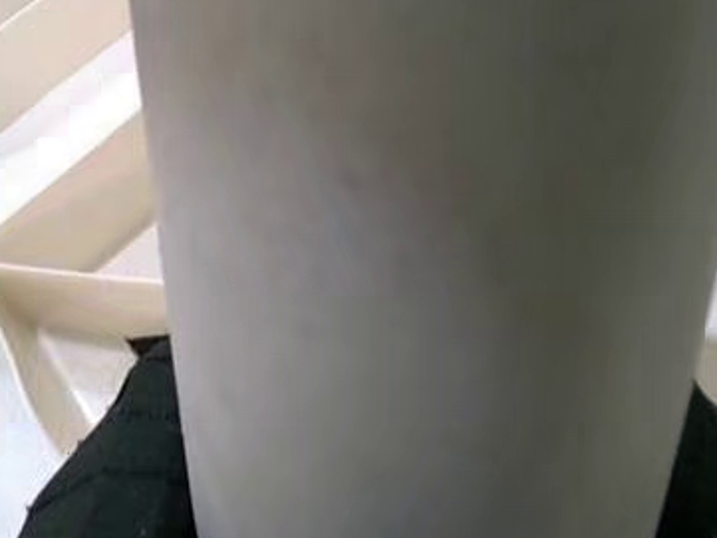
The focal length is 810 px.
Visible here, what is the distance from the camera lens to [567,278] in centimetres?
5.2

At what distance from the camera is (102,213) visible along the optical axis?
24.4 centimetres

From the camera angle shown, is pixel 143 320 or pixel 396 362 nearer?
pixel 396 362

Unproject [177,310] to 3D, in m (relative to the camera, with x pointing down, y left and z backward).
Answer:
(0.003, 0.013, -0.057)

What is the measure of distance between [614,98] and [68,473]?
2.06 inches

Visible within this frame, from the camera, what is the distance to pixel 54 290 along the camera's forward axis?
0.221 metres

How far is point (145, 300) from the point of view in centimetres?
20.8

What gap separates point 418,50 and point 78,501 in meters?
0.044

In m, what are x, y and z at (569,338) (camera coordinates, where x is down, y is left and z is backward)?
(0.005, -0.014, -0.054)

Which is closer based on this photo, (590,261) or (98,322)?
(590,261)

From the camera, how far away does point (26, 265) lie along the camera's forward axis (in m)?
0.238

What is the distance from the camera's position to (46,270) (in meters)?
0.219

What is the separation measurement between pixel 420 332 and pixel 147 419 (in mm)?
31

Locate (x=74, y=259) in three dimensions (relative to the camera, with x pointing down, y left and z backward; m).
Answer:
(-0.003, 0.085, -0.240)

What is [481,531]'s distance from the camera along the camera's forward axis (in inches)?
2.11

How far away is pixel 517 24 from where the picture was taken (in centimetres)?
4.5

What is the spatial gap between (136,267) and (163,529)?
18.3 cm

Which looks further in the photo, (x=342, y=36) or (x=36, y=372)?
(x=36, y=372)

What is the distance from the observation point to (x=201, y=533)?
6.2 centimetres
